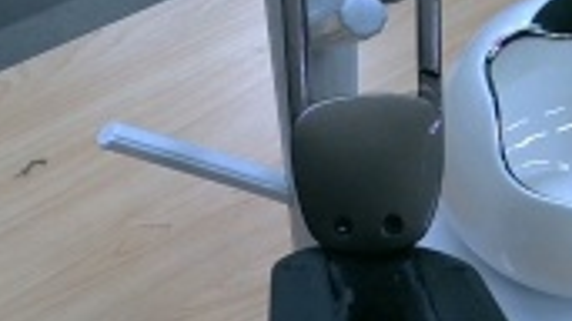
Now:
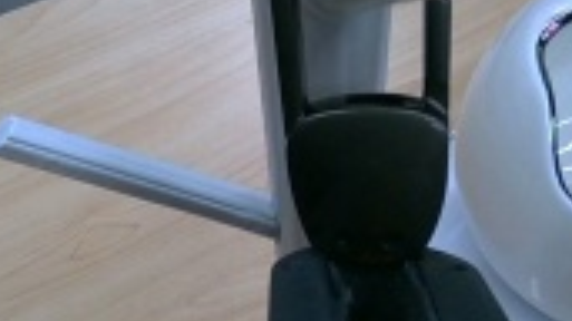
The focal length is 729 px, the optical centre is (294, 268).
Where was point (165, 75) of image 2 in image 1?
[185, 99]
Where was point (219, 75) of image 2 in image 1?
[231, 97]
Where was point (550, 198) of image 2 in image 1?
[499, 180]
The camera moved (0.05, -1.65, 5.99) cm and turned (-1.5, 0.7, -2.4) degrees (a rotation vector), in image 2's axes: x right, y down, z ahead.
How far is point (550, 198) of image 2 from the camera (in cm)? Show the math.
In image 1: (499, 180)
Lens distortion: small
Corrected for the turn = (499, 180) rotated by (1.5, -0.7, 2.4) degrees = (494, 169)
Parallax in x = 494 - 550 = -56 px
Pixels from centre = 494 - 294 = 200 px
Depth = (focal length * move right - pixels from centre * move ahead) / parallax = (729 * 0.05 - 200 * 5.99) / (-56) = (36.45 - 1198) / (-56) = -1161.55 / (-56) = 20.7 cm
